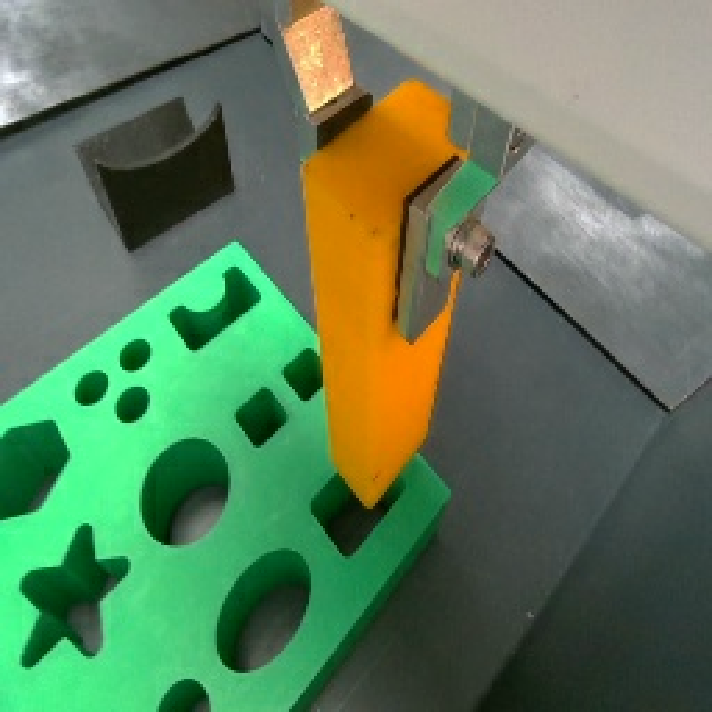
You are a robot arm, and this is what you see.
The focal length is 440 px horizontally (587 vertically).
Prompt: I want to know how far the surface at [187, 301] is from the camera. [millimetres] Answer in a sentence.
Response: Measured from the camera, the surface at [187, 301] is 329 millimeters away.

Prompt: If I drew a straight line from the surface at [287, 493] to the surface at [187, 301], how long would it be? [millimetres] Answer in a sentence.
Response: The actual distance between the surface at [287, 493] and the surface at [187, 301] is close to 143 millimeters.

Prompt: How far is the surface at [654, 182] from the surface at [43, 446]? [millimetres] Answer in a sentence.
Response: The surface at [654, 182] and the surface at [43, 446] are 347 millimeters apart.

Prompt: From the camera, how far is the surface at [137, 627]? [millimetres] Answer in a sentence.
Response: Seen from the camera, the surface at [137, 627] lies at a depth of 225 millimeters.

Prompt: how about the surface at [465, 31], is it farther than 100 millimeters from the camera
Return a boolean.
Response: False

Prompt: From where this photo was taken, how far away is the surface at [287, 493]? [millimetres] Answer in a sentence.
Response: From the viewpoint of this photo, the surface at [287, 493] is 262 millimeters away.

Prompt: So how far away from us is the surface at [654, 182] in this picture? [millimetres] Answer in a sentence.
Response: The distance between the lens and the surface at [654, 182] is 61 millimeters.

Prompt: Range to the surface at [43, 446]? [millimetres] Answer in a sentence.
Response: The surface at [43, 446] lies at roughly 293 millimeters from the camera.

